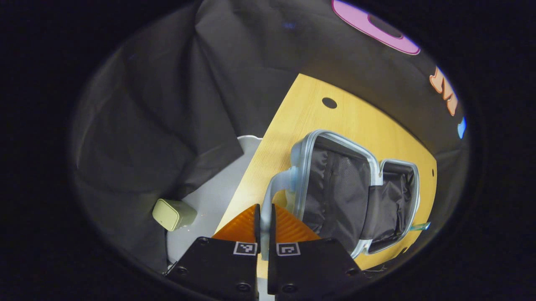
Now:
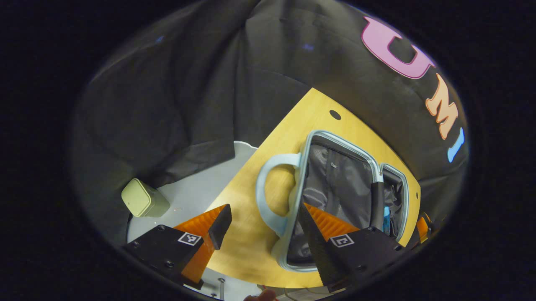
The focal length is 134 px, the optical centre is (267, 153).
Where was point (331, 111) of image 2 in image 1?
[324, 99]
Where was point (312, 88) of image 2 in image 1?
[299, 74]
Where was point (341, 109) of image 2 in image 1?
[336, 92]
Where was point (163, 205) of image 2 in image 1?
[191, 213]
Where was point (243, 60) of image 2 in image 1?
[215, 64]
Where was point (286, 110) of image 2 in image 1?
[279, 101]
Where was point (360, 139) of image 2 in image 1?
[362, 126]
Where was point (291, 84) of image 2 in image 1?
[275, 74]
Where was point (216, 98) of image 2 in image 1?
[204, 109]
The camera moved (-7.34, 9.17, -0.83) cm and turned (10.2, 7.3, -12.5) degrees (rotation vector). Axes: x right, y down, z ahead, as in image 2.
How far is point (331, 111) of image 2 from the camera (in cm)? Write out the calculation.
In image 1: (324, 99)
Lens distortion: too large to triangulate
Depth: about 45.4 cm
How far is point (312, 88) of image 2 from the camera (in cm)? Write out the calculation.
In image 1: (299, 74)
Lens distortion: too large to triangulate
Depth: about 51.9 cm
